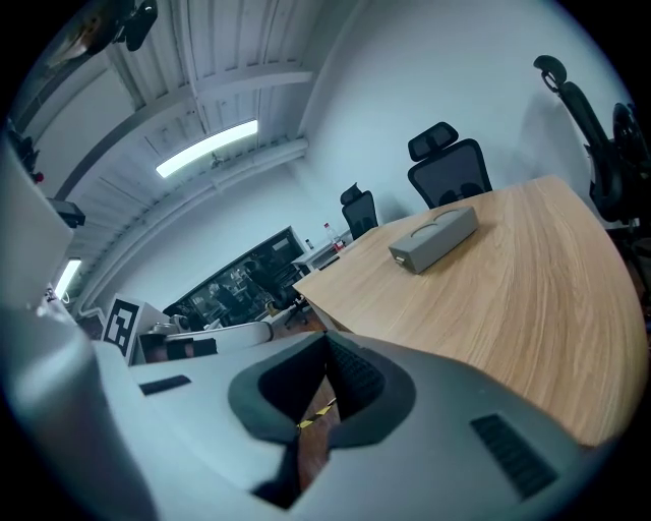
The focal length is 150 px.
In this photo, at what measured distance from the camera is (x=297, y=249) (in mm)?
3038

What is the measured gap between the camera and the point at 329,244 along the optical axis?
7.055 ft

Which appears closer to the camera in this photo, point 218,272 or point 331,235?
point 331,235

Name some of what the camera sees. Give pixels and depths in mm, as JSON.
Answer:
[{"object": "box", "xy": [434, 237], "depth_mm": 313}]

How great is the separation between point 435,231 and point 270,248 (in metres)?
2.837

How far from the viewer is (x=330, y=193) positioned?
8.716ft

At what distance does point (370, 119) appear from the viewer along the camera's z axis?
4.211 ft

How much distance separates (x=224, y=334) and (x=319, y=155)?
9.088 ft

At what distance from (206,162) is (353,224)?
8.413ft

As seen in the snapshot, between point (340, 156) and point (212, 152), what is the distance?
5.700ft

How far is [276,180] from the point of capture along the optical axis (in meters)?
2.741

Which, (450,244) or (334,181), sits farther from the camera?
(334,181)

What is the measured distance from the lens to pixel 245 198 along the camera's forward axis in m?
2.560

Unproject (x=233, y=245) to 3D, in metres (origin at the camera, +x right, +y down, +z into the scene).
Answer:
(-1.649, -0.224, 2.519)

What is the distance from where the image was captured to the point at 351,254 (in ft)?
2.870

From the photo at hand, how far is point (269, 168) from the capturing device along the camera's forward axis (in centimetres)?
226.4

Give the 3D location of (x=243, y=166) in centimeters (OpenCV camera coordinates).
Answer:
(-123.2, -138.6, 195.8)

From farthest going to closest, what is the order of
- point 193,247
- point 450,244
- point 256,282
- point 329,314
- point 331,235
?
point 193,247 > point 256,282 > point 331,235 > point 329,314 > point 450,244
